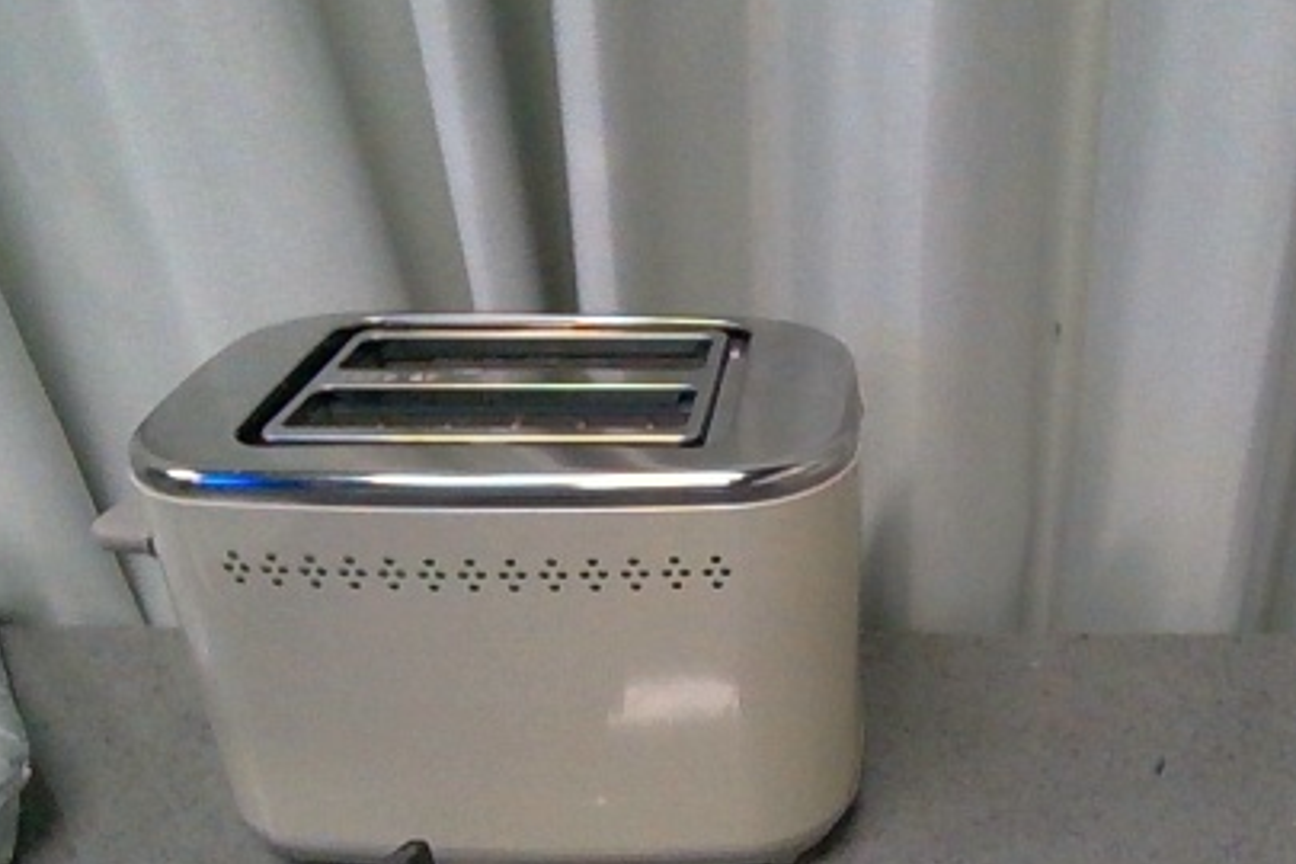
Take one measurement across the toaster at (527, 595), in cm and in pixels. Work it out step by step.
Physical size ≈ 23.7 cm
Edges: (171, 595), (856, 595)
Size in pixels = 856 − 171 = 685 px
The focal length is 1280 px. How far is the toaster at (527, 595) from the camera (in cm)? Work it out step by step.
Depth = focal length × physical size / size in pixels = 1280 × 23.7 / 685 = 44.3 cm
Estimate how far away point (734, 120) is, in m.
0.590
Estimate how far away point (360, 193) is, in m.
0.567
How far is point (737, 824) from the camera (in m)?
0.480
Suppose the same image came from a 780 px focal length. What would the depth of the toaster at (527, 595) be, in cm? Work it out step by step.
Depth = focal length × physical size / size in pixels = 780 × 23.7 / 685 = 27.0 cm
